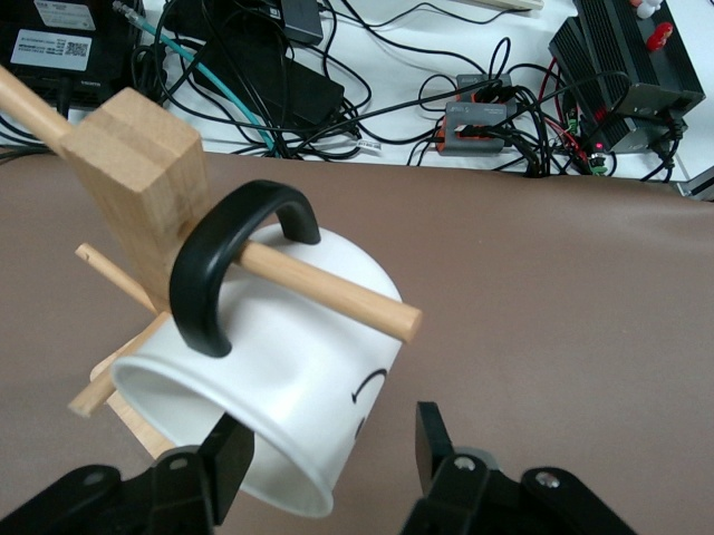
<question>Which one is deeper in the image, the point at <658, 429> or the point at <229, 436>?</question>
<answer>point at <658, 429></answer>
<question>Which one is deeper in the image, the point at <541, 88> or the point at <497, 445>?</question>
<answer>point at <541, 88></answer>
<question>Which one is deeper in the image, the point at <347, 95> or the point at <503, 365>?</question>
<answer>point at <347, 95></answer>
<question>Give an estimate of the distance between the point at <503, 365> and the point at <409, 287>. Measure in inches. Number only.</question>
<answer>5.4</answer>
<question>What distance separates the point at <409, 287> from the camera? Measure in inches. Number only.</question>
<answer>19.8</answer>
